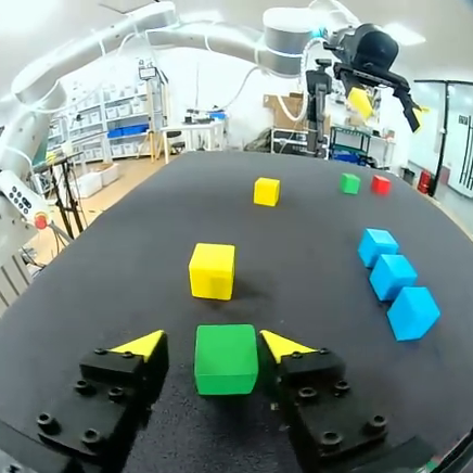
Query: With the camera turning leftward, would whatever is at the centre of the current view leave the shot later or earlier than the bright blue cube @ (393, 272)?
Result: later
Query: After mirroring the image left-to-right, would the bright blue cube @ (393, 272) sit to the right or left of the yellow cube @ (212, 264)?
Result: left
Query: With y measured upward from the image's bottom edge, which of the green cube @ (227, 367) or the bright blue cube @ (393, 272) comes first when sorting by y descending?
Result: the bright blue cube
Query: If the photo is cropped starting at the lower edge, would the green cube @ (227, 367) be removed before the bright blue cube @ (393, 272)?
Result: yes
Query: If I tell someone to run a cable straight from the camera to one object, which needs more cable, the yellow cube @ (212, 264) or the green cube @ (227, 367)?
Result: the yellow cube
